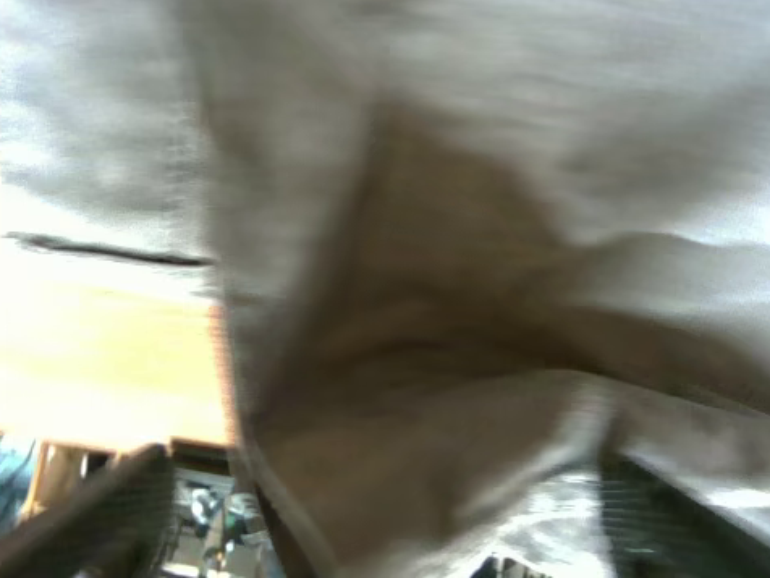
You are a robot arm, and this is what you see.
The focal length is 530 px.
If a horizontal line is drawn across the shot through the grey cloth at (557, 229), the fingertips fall below it.
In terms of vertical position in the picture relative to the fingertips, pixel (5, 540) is further down.
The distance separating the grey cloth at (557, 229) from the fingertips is 3.2 in.
